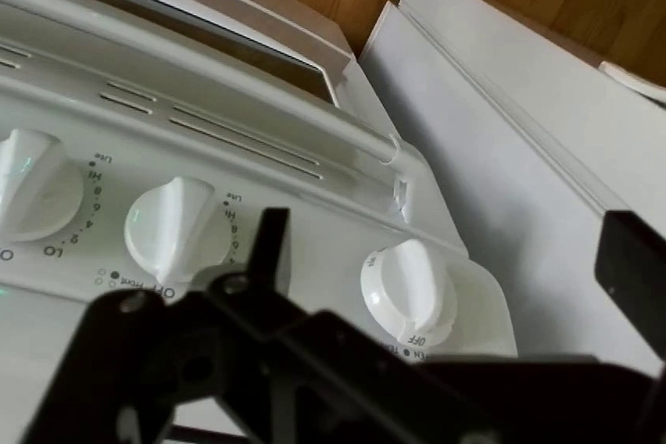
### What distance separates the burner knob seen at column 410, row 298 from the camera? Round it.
It's roughly 30 cm from the lens.

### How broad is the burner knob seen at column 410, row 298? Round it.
About 5 cm across.

